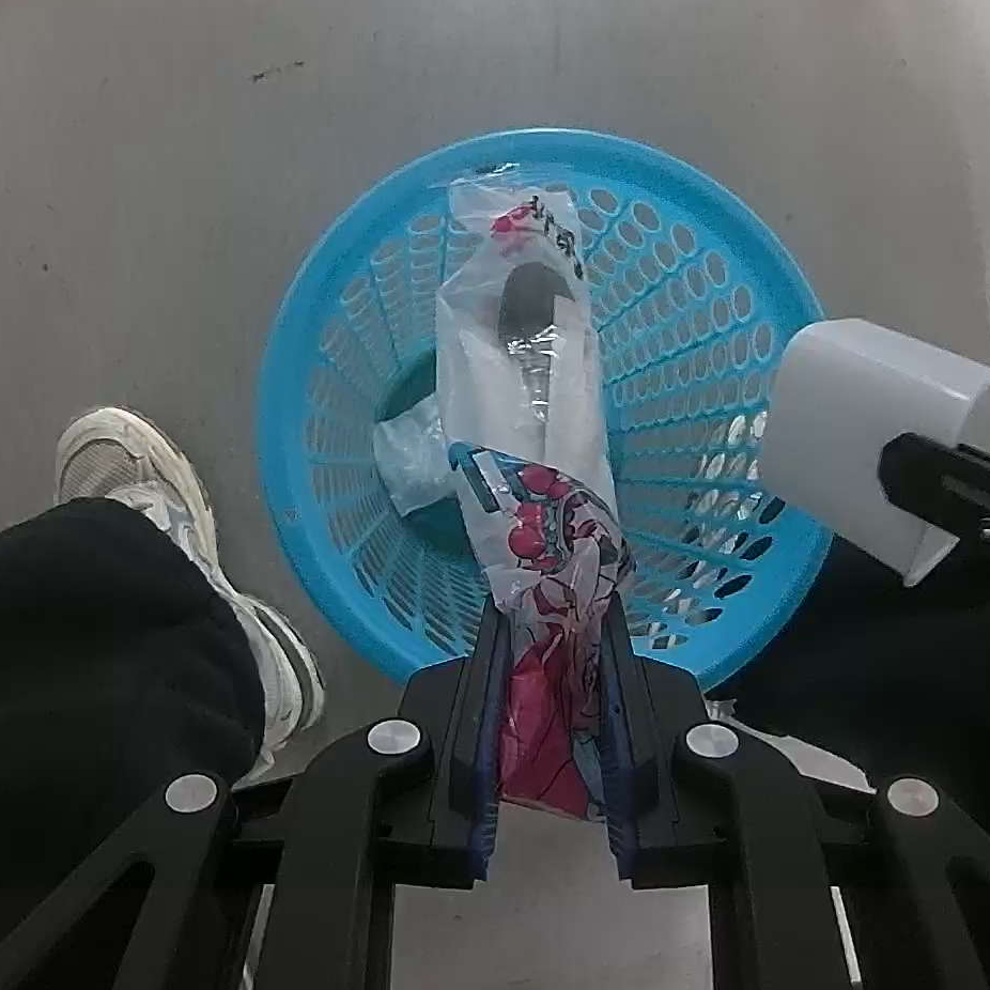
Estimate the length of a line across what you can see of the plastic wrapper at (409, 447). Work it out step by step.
True size: about 7.1 cm
Opposite edges: (402, 413), (422, 507)
Apparent size = sqrt((422 - 402)^2 + (507 - 413)^2) = 96 px
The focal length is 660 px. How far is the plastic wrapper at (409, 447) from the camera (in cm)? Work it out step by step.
Depth = focal length * true size / apparent size = 660 * 7.1 / 96 = 48.8 cm
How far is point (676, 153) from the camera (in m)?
0.56
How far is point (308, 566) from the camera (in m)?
0.24
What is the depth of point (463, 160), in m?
0.26
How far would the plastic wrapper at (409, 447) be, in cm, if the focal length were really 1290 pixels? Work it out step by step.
Depth = focal length * true size / apparent size = 1290 * 7.1 / 96 = 95.4 cm
